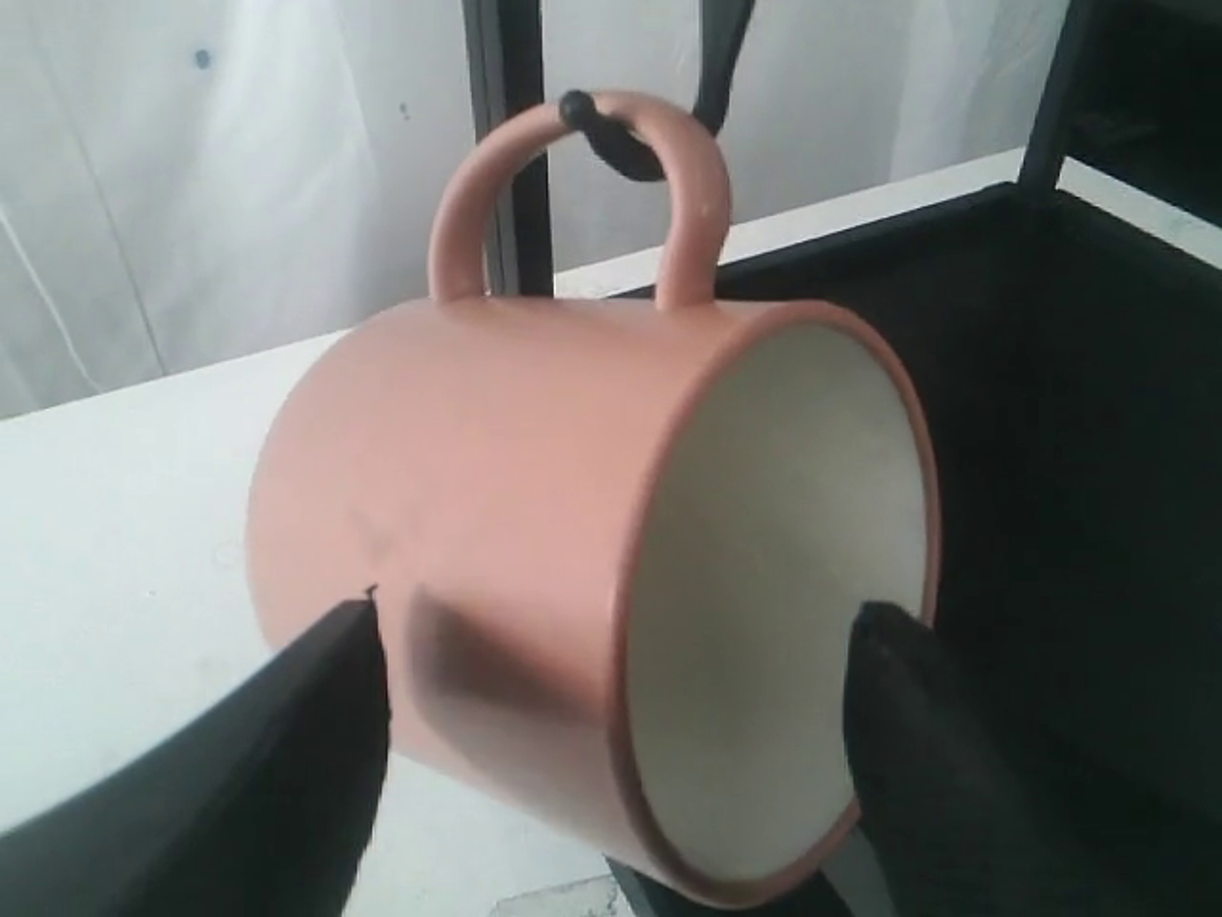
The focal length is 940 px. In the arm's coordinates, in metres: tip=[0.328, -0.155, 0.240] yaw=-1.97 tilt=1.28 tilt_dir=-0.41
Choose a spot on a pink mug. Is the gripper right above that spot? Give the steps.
Pink mug: at (499, 497)
Going straight down, the gripper lands at: (621, 666)
Gap right in the image ~ -0.015 m
Gap up in the image ~ 0.013 m
Image right, in the arm's axes = (cos(yaw), sin(yaw)) = (cos(-1.97), sin(-1.97)) = (-0.389, -0.921)
Image up, in the arm's axes = (-sin(yaw), cos(yaw)) = (0.921, -0.389)
Move = gap right * image right + gap up * image up = -0.015 * (-0.389, -0.921) + 0.013 * (0.921, -0.389) = (0.018, 0.009) m
Target = tip + move = (0.328, -0.155) + (0.018, 0.009) = (0.346, -0.146) m
Length of the move = sqrt(0.018**2 + 0.009**2) = 0.02012 m
Lined up (within 0.02 m)? 0.02012 >= 0.02, so no
